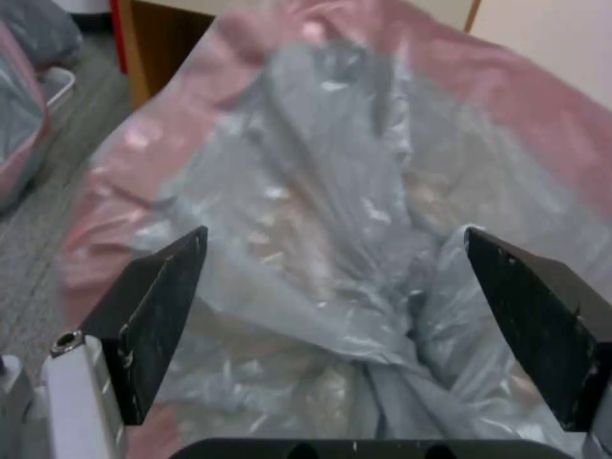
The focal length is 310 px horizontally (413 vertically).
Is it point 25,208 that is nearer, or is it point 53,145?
point 25,208

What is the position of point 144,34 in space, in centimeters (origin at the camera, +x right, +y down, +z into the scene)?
(-18.9, -17.1, 36.2)

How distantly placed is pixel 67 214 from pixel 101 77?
389 millimetres

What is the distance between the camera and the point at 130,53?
34.6 cm

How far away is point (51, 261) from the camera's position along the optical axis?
437 mm

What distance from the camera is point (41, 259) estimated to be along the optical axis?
0.434 metres

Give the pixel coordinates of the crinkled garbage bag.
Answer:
(331, 192)

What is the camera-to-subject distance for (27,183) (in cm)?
51.1

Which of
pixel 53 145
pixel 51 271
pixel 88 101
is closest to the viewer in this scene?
pixel 51 271

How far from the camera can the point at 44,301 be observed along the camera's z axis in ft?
1.305

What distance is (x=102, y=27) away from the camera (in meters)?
0.884

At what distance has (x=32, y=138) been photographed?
465mm

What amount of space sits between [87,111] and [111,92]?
3.33 inches

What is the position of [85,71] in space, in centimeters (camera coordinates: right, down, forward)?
(-53.8, -29.1, 75.7)

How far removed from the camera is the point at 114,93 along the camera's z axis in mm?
726

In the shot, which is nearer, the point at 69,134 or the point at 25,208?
the point at 25,208

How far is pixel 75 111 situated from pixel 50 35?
13.1 centimetres

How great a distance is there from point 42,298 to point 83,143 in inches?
11.46
